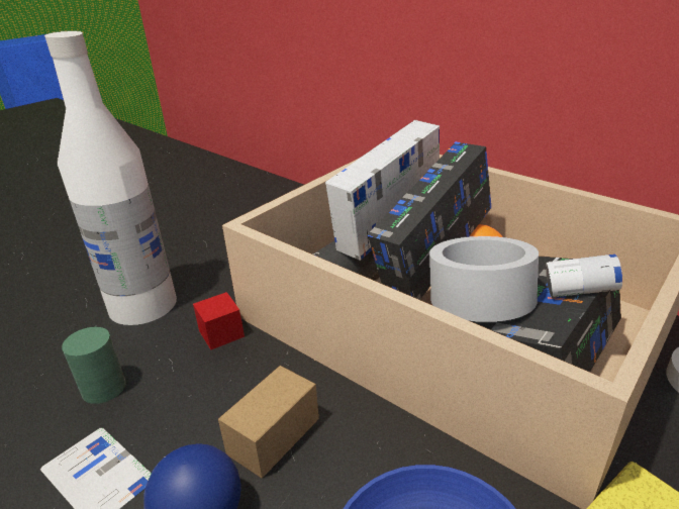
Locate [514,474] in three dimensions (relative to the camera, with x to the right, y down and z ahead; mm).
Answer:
(143, 180, 431)

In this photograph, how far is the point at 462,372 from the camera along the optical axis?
0.423 m

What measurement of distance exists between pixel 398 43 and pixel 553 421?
2.727 feet

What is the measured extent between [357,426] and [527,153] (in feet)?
2.141

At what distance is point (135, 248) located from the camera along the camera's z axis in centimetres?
57.8

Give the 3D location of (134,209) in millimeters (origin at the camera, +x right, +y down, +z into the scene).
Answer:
(-207, -46, 561)

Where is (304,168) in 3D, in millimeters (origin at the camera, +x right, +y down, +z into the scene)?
(-86, -218, 1362)

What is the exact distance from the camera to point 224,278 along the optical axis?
694 mm

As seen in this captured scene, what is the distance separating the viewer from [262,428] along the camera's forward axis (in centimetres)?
42.8

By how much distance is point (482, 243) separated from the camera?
0.528m

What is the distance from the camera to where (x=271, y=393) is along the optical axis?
46.0 cm

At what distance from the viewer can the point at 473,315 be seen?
463 millimetres

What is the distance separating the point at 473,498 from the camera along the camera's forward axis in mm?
383

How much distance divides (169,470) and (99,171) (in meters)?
0.293

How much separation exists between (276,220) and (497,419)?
316mm

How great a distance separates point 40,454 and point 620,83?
0.866 meters

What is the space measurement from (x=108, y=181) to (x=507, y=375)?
407mm

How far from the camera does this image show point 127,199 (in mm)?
552
